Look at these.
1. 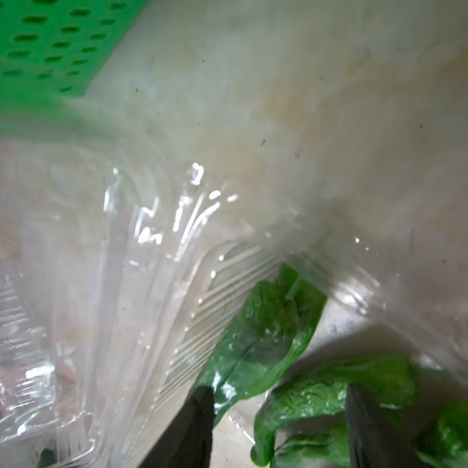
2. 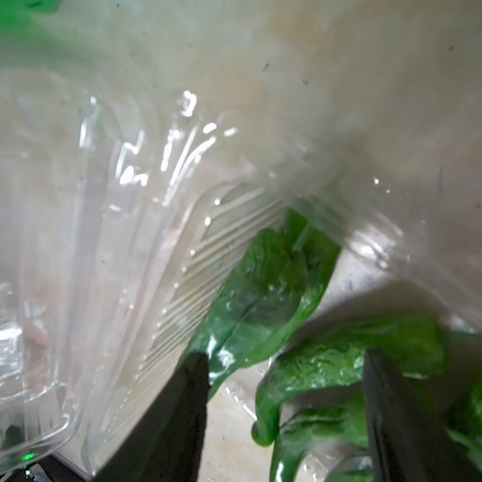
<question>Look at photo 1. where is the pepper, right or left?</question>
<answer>right</answer>
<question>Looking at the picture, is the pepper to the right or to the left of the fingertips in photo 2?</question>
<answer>right</answer>
